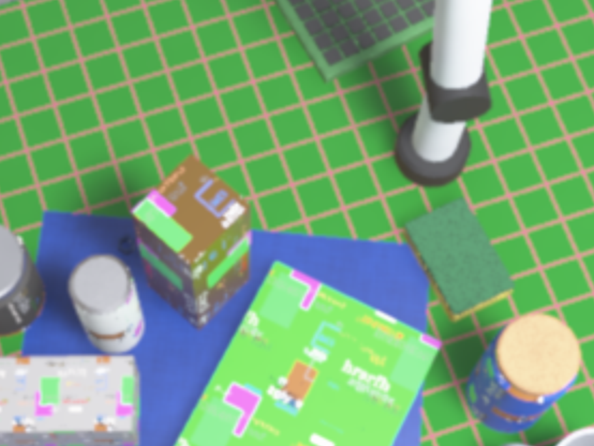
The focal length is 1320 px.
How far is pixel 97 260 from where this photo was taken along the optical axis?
1109 millimetres

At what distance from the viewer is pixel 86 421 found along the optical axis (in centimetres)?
111.9

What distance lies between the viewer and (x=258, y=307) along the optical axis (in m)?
1.221

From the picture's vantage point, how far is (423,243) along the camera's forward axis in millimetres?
1243

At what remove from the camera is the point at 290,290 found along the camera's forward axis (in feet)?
4.029

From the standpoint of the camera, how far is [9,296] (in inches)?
44.76

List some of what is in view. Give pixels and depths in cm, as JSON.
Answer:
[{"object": "book", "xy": [294, 425], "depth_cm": 118.4}, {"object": "box", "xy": [194, 241], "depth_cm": 105.4}]

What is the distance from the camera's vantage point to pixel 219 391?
1192mm
